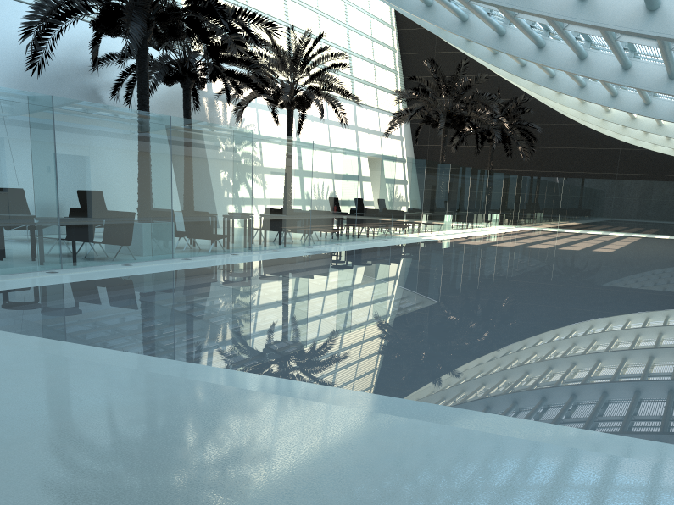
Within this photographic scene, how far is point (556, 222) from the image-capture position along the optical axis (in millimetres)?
40367

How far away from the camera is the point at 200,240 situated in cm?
1556

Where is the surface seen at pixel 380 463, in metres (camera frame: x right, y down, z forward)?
(0.24, 1.15, 3.94)

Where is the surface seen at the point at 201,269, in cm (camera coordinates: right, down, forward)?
(-245, 32, 1354)

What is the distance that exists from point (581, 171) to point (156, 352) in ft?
124

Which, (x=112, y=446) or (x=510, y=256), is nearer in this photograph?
(x=112, y=446)

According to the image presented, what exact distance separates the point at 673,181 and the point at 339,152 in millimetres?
23607

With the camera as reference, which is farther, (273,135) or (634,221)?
(634,221)

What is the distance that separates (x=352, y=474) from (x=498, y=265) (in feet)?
45.8

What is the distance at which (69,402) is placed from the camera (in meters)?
4.87

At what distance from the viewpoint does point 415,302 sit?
10.7m

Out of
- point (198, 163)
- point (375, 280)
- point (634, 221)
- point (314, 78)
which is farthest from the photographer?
point (634, 221)

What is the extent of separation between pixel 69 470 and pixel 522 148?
37306 millimetres

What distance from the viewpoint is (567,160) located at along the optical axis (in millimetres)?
41315

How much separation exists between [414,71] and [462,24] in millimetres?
27171

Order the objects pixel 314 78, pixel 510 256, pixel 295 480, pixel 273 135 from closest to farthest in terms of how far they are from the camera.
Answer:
pixel 295 480 → pixel 273 135 → pixel 510 256 → pixel 314 78

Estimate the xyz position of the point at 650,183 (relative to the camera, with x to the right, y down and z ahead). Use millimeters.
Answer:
(15740, -3380, 38284)

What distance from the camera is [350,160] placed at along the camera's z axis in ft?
71.2

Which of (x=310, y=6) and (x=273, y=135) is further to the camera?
(x=310, y=6)

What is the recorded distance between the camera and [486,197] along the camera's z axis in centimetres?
3497

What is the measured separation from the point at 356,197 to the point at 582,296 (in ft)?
35.9

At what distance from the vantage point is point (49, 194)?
472 inches

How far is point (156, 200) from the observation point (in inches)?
563
